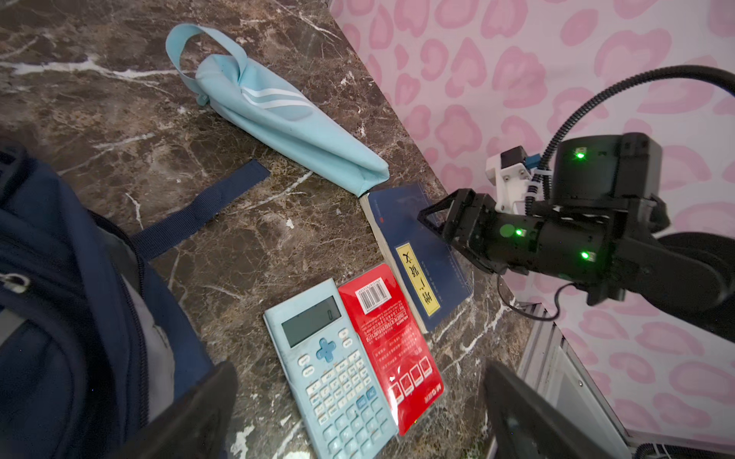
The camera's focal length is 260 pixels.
[request] If this photo were rotated 180 degrees, which would then sit nearer the top edge, the calculator or the light blue pouch?
a) the light blue pouch
b) the calculator
[reply] b)
[request] Using top-left origin pixel coordinates, which of the calculator or the light blue pouch has the maximum vertical coordinate?
a) the calculator
b) the light blue pouch
[reply] a)
